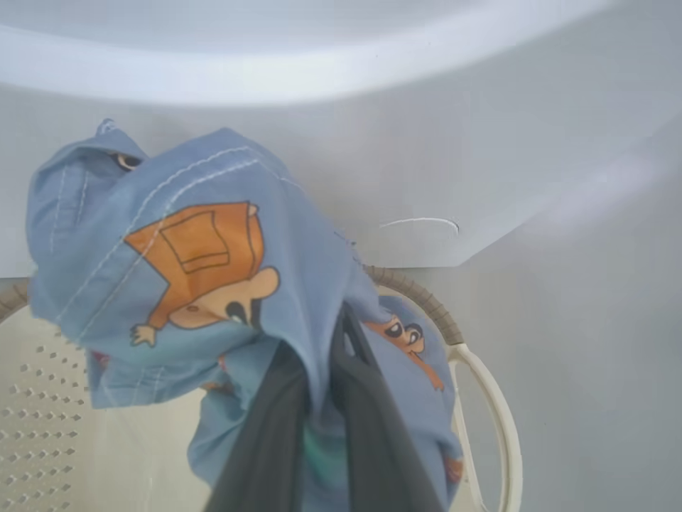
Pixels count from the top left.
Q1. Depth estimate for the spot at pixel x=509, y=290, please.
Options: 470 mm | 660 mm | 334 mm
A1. 470 mm

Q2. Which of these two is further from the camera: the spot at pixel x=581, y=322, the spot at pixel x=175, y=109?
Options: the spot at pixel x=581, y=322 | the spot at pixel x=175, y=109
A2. the spot at pixel x=581, y=322

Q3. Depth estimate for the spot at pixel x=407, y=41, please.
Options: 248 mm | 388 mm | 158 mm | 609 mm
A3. 158 mm

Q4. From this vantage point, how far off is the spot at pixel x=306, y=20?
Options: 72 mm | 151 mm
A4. 151 mm

